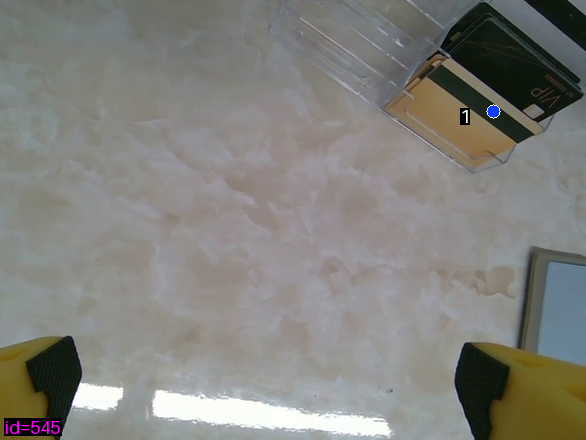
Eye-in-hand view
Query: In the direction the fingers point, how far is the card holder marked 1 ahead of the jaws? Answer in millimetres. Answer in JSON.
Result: {"value_mm": 198}
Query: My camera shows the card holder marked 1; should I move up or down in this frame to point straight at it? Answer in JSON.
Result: {"value": "up"}
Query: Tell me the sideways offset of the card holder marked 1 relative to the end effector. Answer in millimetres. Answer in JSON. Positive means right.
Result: {"right_mm": 153}
